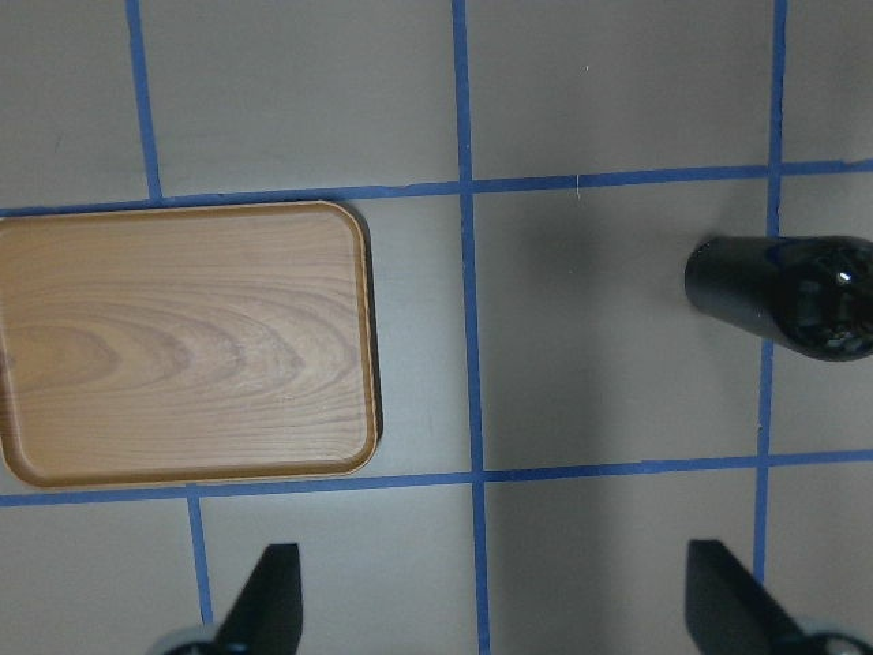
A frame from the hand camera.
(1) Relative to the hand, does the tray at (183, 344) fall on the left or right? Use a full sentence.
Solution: In the photo, the tray at (183, 344) is found to the left of the gripper.
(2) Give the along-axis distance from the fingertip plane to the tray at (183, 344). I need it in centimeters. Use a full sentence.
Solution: For the fingertips to be even with the tray at (183, 344), the arm must advance 35.6 cm.
